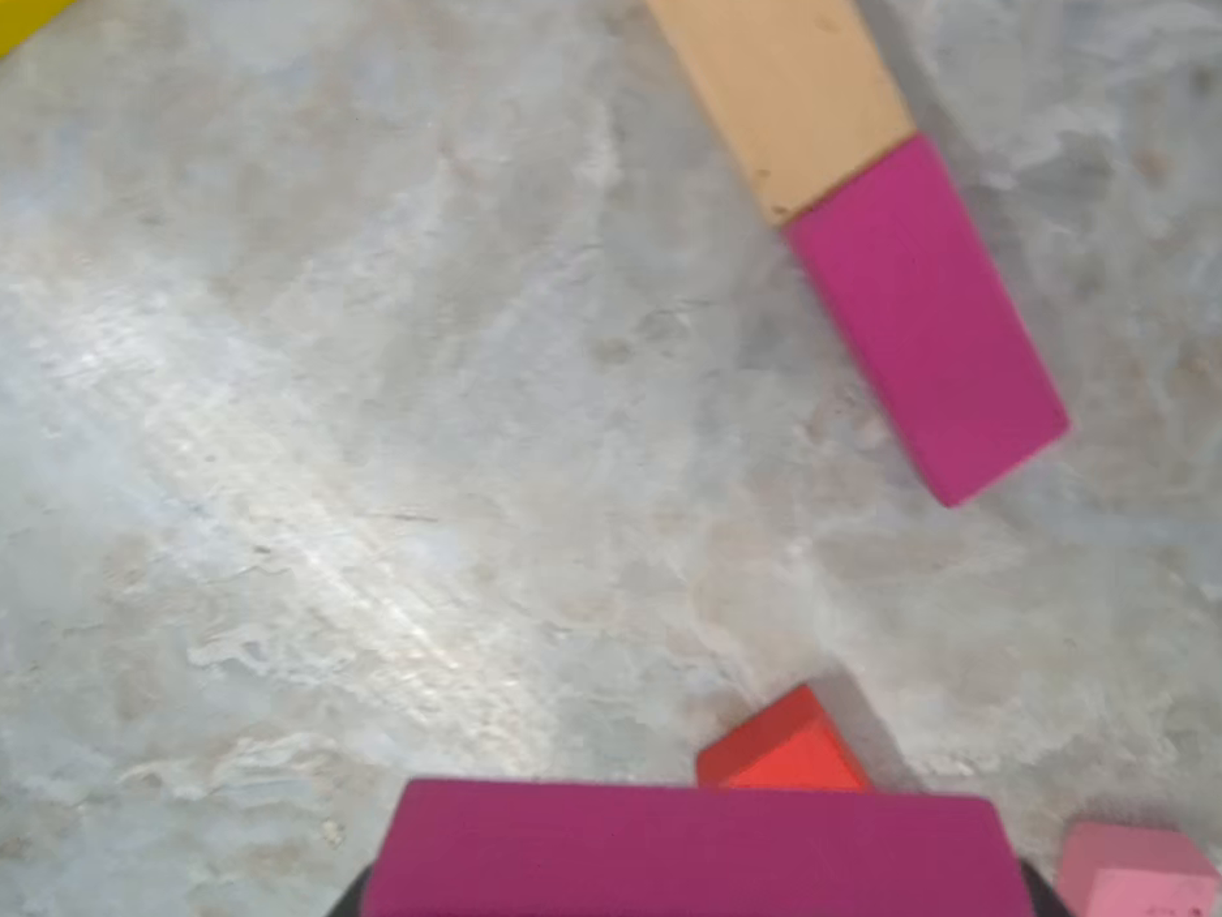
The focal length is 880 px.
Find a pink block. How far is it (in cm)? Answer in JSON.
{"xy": [888, 249], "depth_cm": 16.1}
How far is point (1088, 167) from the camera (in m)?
0.176
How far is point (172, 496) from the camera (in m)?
0.173
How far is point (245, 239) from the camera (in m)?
0.165
